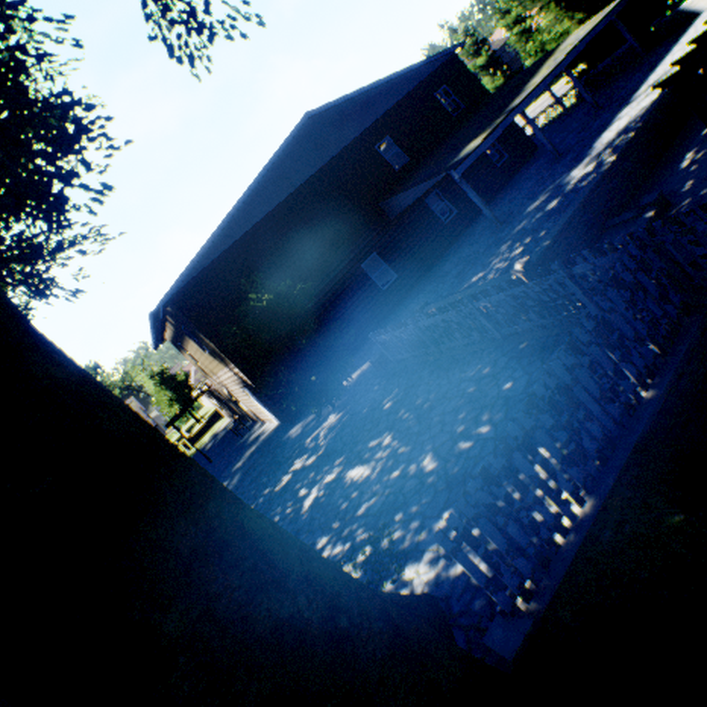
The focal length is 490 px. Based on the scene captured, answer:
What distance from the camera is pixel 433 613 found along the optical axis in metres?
5.73

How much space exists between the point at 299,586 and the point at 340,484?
27.3 ft

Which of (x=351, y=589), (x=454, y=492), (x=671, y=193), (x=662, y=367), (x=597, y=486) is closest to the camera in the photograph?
(x=351, y=589)

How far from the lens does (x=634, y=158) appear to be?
14.1 metres

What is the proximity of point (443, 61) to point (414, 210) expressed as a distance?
9042 mm

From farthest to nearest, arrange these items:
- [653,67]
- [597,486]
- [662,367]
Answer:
[653,67]
[662,367]
[597,486]

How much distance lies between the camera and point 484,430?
846cm

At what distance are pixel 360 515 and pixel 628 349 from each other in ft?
18.3

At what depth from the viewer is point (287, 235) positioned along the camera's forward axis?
67.3 feet

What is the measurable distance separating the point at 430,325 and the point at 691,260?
6237 millimetres

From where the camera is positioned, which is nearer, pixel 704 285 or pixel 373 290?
pixel 704 285

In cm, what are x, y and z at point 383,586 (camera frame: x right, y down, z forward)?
(40, 330, 733)

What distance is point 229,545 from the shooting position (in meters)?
3.01

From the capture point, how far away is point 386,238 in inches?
877

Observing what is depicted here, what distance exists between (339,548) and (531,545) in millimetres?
4648

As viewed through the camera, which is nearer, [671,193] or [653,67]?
[671,193]

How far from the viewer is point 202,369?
26.8m

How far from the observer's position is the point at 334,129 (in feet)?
72.1

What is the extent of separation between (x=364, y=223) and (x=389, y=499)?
15.5 m

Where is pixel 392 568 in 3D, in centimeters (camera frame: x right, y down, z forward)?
(54, 312, 750)

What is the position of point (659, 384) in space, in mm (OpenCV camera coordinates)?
(3700, 349, 6184)

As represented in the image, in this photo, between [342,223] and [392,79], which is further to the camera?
[392,79]

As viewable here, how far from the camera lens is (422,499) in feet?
27.1
